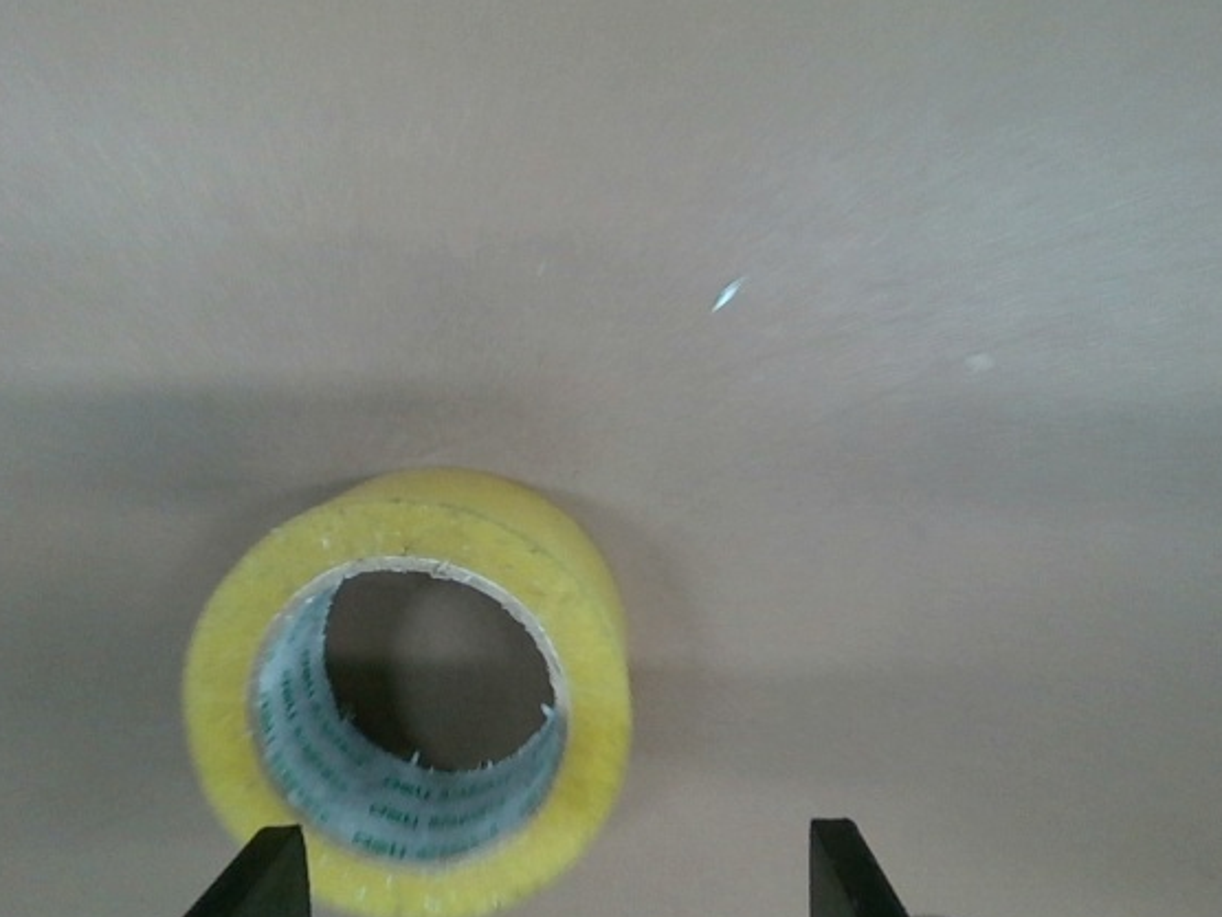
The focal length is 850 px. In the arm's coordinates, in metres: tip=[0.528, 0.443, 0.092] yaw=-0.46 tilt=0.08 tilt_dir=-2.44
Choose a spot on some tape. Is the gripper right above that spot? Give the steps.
Tape: at (585, 654)
Spot straight below the gripper: (570, 775)
Error right in the image ~ 0.005 m
Error up in the image ~ 0.028 m
Image right, in the arm's axes = (cos(yaw), sin(yaw)) = (cos(-0.46), sin(-0.46)) = (0.896, -0.444)
Image up, in the arm's axes = (-sin(yaw), cos(yaw)) = (0.444, 0.896)
Move = error right * image right + error up * image up = 0.005 * (0.896, -0.444) + 0.028 * (0.444, 0.896) = (0.017, 0.023) m
New position = tip + move = (0.528, 0.443) + (0.017, 0.023) = (0.545, 0.466) m
Length of the move = sqrt(0.017**2 + 0.023**2) = 0.029 m
Lined up (within 0.02 m)? 0.029 >= 0.02, so no
